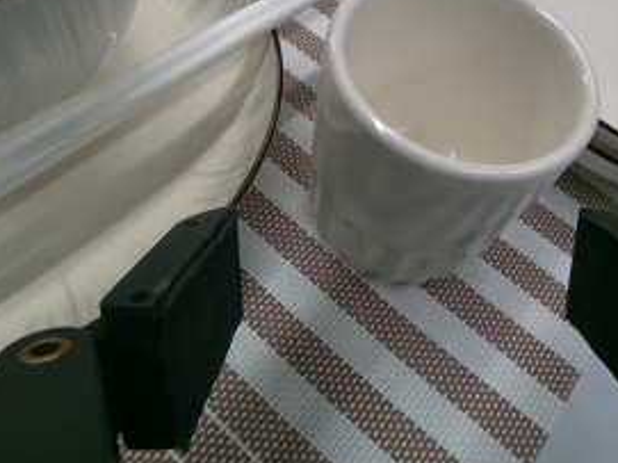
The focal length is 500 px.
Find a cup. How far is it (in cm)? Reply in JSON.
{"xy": [448, 110], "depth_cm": 15.7}
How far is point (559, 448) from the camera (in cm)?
14.4
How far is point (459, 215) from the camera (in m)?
0.111
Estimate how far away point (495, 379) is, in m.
0.149
